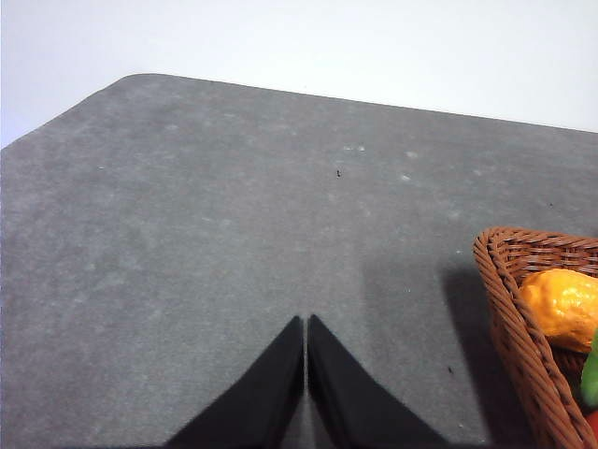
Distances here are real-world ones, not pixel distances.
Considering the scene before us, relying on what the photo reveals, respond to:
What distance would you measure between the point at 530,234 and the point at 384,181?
0.21 meters

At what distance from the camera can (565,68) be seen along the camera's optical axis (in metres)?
0.68

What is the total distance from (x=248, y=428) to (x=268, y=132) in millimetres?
514

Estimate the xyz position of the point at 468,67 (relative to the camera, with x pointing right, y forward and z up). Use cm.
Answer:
(25.2, 68.3, 25.0)

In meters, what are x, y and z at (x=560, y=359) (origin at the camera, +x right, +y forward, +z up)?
(0.156, 0.267, -0.085)

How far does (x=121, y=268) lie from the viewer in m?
0.31

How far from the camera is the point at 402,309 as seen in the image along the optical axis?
0.31 metres

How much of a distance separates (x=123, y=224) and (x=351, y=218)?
0.20m

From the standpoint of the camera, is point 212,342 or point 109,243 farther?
point 109,243

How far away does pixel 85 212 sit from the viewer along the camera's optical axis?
36.0 cm

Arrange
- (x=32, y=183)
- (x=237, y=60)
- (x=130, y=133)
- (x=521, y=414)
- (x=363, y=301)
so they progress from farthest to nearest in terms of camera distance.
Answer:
(x=237, y=60), (x=130, y=133), (x=32, y=183), (x=363, y=301), (x=521, y=414)

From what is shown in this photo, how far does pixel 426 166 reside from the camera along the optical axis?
530 millimetres

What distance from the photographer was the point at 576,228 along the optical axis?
1.445ft

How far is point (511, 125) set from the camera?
71.1cm

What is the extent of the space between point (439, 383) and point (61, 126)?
0.48 metres

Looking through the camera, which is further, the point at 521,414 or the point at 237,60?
the point at 237,60

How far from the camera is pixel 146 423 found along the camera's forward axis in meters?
0.22

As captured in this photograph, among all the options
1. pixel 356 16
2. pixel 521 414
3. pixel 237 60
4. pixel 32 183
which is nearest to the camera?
pixel 521 414

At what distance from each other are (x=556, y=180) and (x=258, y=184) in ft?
1.24

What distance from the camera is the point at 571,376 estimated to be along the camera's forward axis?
0.26m

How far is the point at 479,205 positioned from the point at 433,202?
52 mm

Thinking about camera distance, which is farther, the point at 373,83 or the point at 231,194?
the point at 373,83

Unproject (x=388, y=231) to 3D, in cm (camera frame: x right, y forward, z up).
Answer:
(7.2, 39.6, -0.7)
